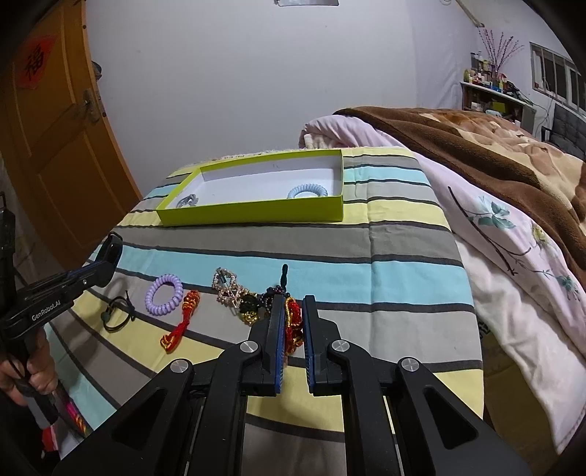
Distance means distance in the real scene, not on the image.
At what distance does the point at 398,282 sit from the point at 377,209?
10.7cm

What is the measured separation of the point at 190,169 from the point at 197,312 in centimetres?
44.1

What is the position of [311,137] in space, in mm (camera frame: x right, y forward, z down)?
(68, 686, -361)

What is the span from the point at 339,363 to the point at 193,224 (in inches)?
11.62

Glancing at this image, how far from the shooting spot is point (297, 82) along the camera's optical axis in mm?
1078

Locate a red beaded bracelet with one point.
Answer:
(293, 322)

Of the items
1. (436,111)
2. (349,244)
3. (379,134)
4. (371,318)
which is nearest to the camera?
(371,318)

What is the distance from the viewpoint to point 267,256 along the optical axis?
0.235 metres

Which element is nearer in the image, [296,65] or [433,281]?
[433,281]

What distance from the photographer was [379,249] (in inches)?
8.26

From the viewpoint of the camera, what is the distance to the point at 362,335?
0.155 metres

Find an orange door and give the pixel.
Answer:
(55,146)

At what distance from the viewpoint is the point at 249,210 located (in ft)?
0.876

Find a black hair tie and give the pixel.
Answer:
(117, 315)

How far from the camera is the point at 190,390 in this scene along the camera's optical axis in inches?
2.16

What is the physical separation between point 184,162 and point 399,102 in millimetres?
1559

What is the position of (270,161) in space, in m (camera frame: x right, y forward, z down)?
(-0.037, 0.376, -0.148)

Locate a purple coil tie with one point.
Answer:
(164,294)

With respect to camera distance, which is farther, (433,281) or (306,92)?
(306,92)

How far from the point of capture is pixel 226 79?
96.2cm

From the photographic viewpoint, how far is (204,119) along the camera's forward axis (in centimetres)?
107.9

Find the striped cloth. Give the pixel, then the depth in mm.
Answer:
(403, 256), 197 mm

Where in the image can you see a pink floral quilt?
(512, 256)
